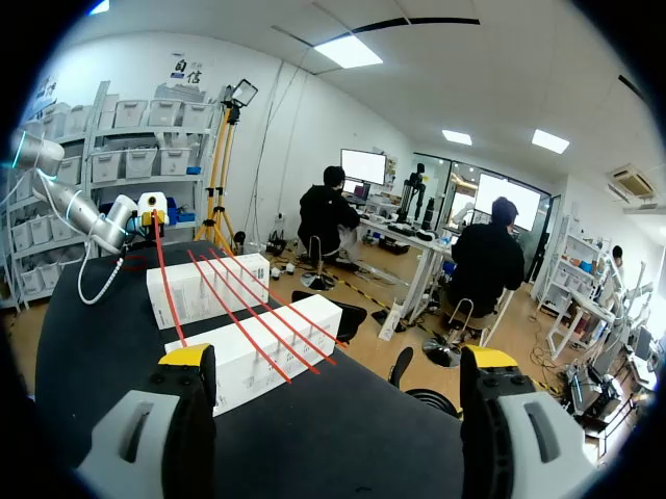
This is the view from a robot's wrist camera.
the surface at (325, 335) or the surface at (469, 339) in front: The surface at (325, 335)
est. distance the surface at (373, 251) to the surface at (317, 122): 2.32 meters
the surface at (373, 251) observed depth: 3.77 meters
